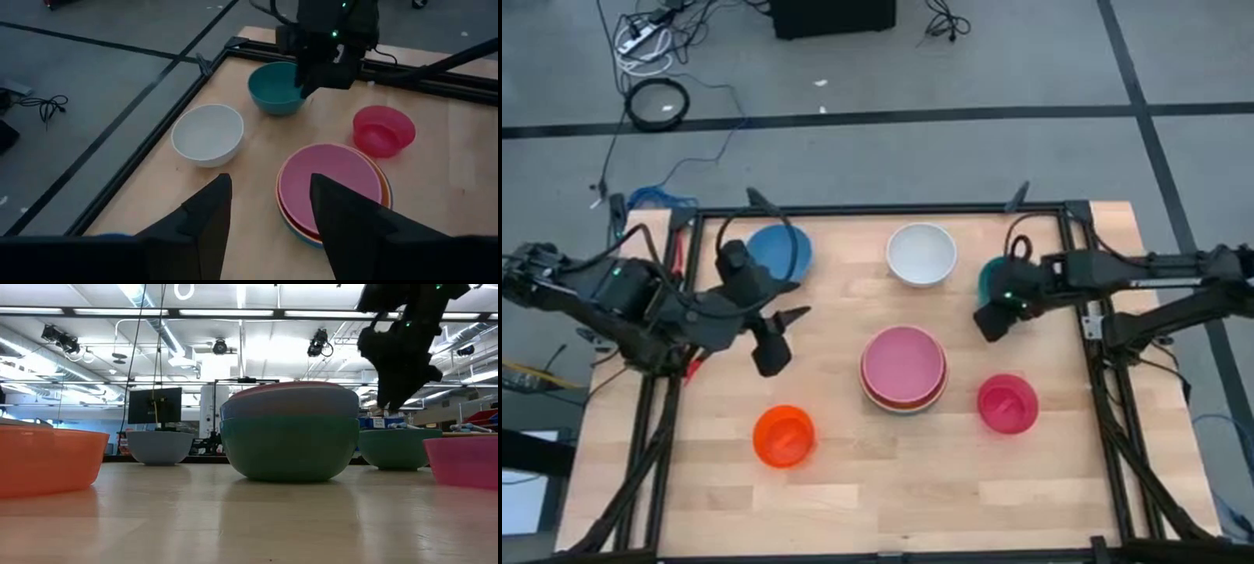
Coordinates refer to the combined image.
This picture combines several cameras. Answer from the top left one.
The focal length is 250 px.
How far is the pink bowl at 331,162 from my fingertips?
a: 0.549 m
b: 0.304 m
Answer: b
